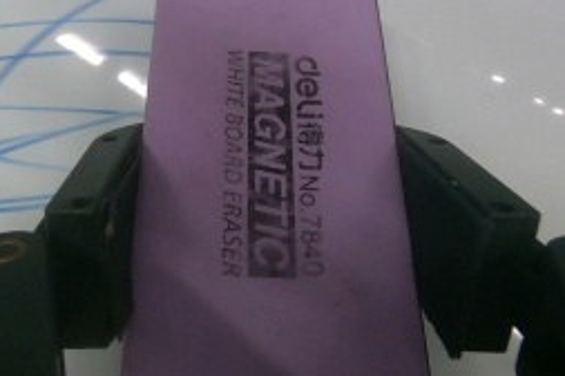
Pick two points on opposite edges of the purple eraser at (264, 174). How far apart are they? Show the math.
Real size: about 4.3 cm
Edge pixels: (141, 174), (398, 174)
Size in pixels = 398 - 141 = 257 px
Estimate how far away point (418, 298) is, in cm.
7.8
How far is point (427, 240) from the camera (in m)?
0.076
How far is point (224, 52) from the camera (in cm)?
8.9
